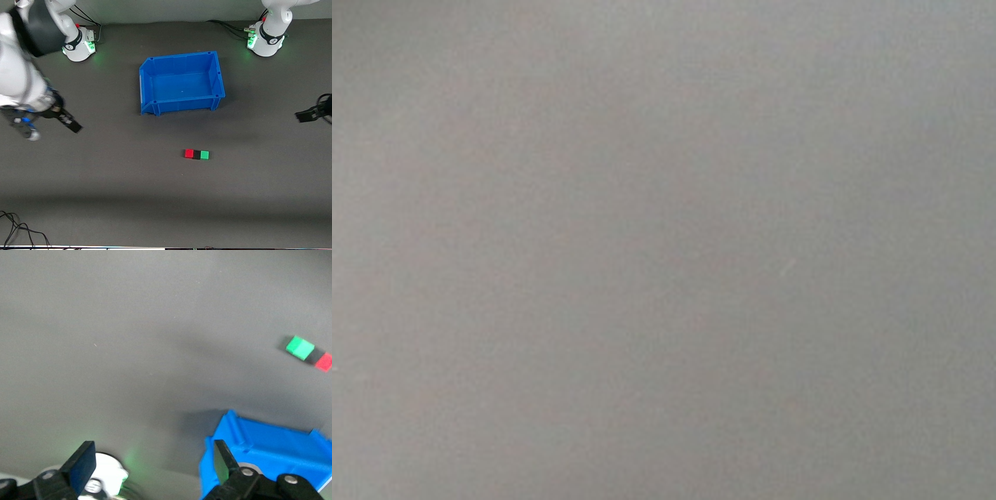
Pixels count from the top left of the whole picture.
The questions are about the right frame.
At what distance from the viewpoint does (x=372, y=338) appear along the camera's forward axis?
20.31 inches

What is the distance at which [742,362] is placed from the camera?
1.814 feet

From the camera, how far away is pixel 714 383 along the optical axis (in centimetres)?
55.1

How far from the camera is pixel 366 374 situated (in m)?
0.517

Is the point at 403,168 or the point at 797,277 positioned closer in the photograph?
the point at 403,168

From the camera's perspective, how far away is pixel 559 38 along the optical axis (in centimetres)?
51.6

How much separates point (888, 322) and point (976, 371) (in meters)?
0.063

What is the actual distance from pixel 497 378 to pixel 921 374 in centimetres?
25.5

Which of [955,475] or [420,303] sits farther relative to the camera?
[955,475]

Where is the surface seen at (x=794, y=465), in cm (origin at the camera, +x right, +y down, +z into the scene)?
(7.8, 13.2, 56.5)

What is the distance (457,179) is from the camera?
1.689 ft

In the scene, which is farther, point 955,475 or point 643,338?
point 955,475

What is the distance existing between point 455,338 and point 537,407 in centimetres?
6.4

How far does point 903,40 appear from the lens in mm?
547

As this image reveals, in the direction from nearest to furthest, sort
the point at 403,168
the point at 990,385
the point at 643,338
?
1. the point at 403,168
2. the point at 643,338
3. the point at 990,385

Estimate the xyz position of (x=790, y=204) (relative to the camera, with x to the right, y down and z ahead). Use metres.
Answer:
(0.071, -0.026, 0.547)

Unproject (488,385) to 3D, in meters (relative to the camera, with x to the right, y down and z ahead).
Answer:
(-0.104, 0.080, 0.530)

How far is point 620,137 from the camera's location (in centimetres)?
52.7

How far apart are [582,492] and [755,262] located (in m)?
0.171

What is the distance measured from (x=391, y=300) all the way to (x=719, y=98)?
221 millimetres

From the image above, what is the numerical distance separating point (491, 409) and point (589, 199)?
13.7 cm

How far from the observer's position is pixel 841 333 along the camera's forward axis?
560mm

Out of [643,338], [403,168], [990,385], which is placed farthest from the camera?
[990,385]
